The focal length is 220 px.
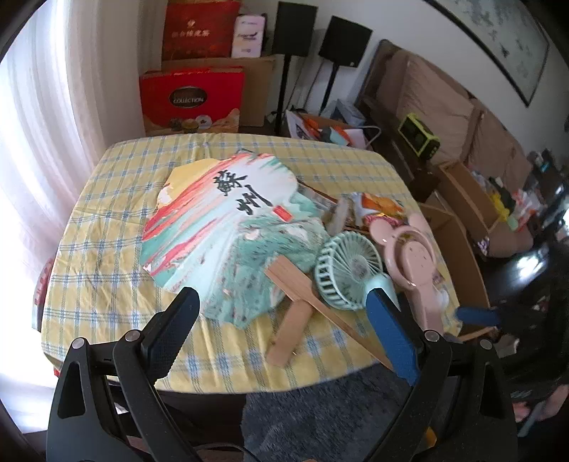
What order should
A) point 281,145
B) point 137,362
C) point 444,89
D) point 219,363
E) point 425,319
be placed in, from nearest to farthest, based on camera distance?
point 137,362 < point 219,363 < point 425,319 < point 281,145 < point 444,89

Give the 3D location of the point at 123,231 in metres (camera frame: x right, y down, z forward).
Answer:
(-0.201, 0.003, 0.225)

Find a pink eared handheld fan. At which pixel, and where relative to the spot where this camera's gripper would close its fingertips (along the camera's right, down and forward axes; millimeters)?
(412, 256), offset (161, -1, 105)

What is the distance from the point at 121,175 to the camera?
27.9 centimetres

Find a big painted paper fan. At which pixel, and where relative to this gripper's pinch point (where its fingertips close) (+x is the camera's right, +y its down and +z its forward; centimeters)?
[221, 220], offset (-6.4, -4.3, 9.1)

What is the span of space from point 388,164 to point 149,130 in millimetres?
710

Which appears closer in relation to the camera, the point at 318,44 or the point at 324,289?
the point at 324,289

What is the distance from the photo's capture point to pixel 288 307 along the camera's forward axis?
21.2cm

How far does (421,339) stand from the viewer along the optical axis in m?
0.064

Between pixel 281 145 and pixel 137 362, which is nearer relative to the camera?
pixel 137 362

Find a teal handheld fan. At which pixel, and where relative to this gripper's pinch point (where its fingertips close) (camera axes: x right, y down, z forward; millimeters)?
[346,273], offset (63, 9, 75)

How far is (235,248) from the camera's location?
211mm

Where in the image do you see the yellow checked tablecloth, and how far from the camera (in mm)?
[106,284], 182 mm

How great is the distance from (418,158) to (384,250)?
0.492m

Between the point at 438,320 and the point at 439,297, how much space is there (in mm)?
34

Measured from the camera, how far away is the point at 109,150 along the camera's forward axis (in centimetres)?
31.2

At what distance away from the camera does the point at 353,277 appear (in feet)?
0.679

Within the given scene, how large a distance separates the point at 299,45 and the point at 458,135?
0.912m

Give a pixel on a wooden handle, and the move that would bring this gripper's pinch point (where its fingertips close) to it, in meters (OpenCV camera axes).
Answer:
[292, 330], offset (0.009, 0.061, 0.060)

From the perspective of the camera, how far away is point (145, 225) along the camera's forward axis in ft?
0.705

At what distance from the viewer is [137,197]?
25.9cm

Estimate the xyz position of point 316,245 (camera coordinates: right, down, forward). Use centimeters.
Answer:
(3.5, 1.7, 22.5)
